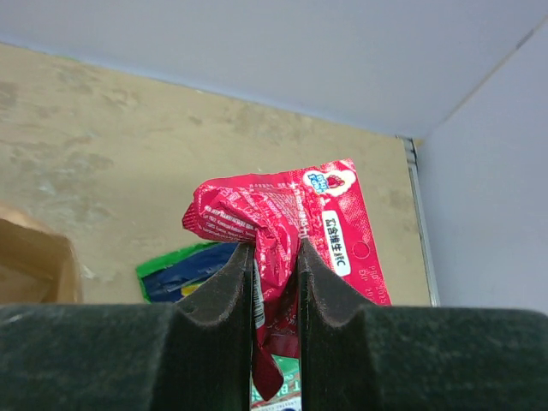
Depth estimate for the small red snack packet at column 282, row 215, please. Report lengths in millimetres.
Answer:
135 millimetres
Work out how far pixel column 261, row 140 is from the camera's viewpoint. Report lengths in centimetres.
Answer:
58 centimetres
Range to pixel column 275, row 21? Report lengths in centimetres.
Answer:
50 centimetres
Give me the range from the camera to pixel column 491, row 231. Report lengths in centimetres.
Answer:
49 centimetres
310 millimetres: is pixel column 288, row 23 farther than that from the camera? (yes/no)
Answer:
Yes
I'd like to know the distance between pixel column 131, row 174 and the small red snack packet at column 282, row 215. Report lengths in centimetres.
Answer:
41 centimetres
